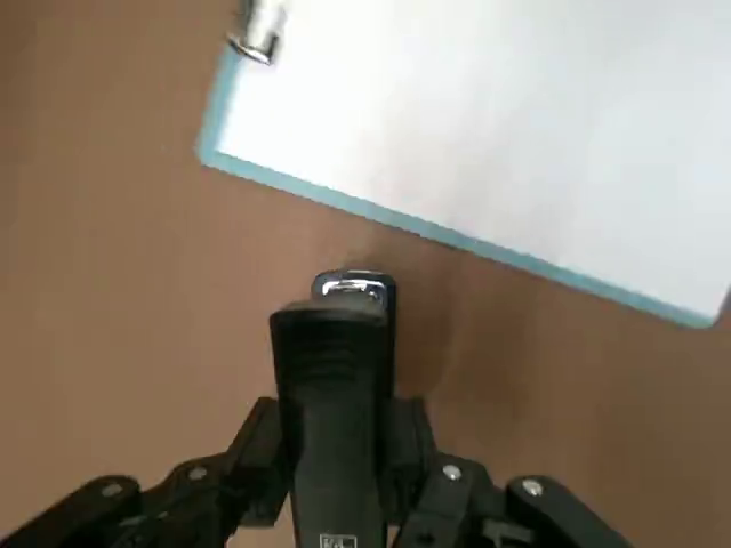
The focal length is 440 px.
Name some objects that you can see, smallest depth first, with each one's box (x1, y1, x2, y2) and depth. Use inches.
1. white paper sheet: [217, 0, 731, 319]; 9.5 in
2. blue clipboard: [198, 48, 716, 329]; 9.7 in

